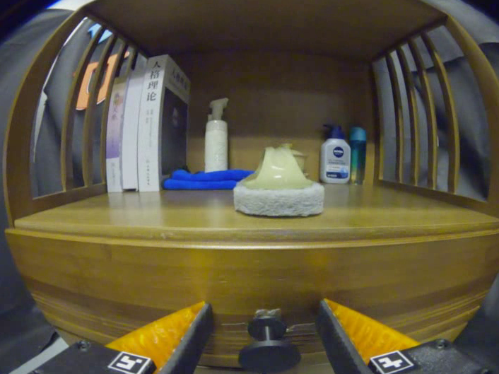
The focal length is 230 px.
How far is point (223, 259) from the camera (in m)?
0.13
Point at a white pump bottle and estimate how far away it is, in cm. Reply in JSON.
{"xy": [216, 127], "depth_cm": 39.4}
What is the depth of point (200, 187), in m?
0.31
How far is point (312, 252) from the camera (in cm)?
12.6
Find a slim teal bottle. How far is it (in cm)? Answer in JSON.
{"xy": [357, 133], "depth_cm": 41.4}
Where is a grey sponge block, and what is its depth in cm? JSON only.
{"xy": [256, 201], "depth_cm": 15.7}
